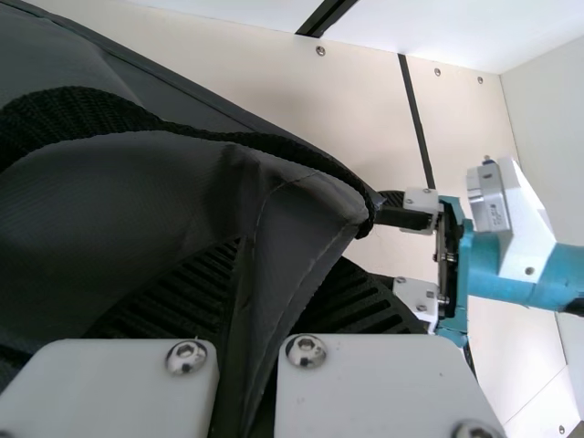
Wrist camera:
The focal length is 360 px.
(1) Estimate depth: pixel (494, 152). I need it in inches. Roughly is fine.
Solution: Approximately 26 inches.
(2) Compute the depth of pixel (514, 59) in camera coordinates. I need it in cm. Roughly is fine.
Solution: Somewhere near 66 centimetres.
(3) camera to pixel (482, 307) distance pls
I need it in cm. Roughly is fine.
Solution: Roughly 57 centimetres.
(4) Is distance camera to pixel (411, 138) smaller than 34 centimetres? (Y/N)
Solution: N
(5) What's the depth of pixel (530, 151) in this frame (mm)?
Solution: Its depth is about 696 millimetres.
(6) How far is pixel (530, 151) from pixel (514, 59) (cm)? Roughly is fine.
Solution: The distance is about 18 centimetres.
